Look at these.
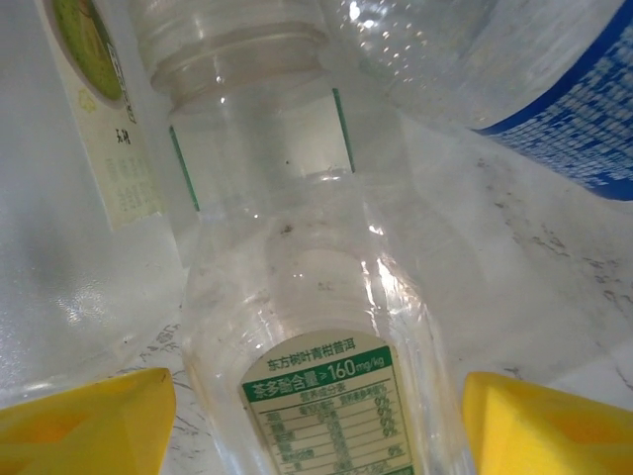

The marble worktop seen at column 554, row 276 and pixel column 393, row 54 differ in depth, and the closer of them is pixel column 393, row 54.
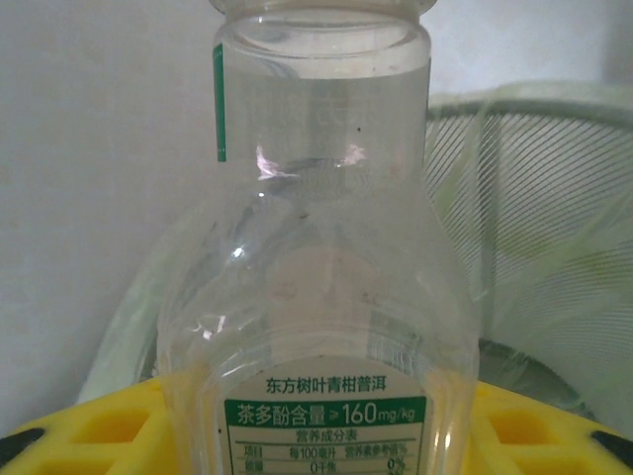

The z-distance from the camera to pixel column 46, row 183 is 45.0 centimetres.
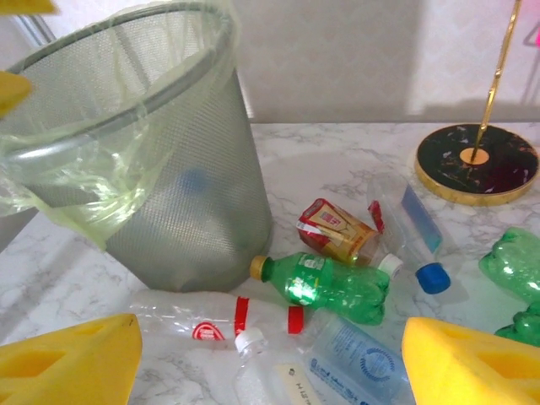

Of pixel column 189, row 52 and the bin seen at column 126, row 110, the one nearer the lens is the bin seen at column 126, row 110.
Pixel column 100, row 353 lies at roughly 7.4 centimetres from the camera.
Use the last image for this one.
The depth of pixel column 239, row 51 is 59.9 centimetres.
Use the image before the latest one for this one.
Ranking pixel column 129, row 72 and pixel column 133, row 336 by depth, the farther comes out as pixel column 129, row 72.
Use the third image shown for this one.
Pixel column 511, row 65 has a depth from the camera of 49.2 centimetres.
